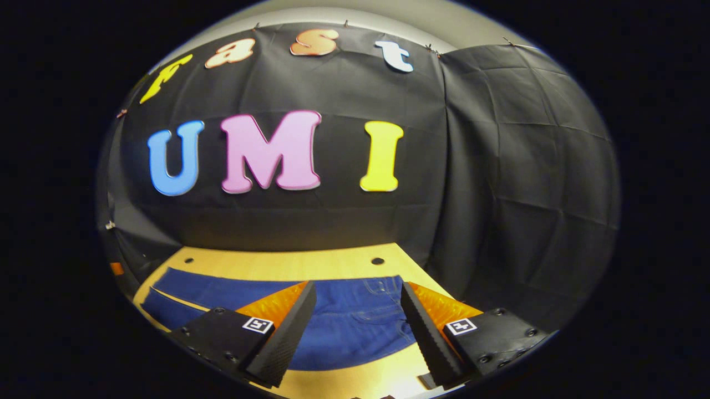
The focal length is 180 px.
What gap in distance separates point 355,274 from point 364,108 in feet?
2.346

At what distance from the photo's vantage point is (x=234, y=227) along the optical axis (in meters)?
0.603

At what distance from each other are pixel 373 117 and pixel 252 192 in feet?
1.900

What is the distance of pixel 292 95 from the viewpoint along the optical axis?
1.717 feet

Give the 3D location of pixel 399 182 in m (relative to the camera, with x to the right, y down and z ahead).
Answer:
(0.184, -0.106, 0.749)

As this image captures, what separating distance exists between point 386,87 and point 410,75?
18.9 centimetres

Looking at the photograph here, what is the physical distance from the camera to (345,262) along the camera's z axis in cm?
65.6

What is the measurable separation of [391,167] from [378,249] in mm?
411

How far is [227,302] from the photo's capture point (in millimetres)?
339

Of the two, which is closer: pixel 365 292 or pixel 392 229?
pixel 365 292

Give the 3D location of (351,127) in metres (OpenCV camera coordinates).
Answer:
(-0.017, -0.335, 0.629)

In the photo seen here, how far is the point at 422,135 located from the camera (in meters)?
0.728

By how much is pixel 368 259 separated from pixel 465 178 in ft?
2.018

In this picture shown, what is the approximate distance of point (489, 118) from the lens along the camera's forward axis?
560mm

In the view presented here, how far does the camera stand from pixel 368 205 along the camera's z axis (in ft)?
2.409

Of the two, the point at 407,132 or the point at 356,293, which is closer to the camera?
the point at 356,293

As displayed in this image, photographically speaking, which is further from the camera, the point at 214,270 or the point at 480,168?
the point at 480,168

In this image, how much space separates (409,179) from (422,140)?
22.1cm

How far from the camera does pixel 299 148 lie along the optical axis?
59.2 cm

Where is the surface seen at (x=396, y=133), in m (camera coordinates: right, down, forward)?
(0.168, -0.335, 0.687)

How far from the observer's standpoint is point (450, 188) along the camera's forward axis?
0.794 meters
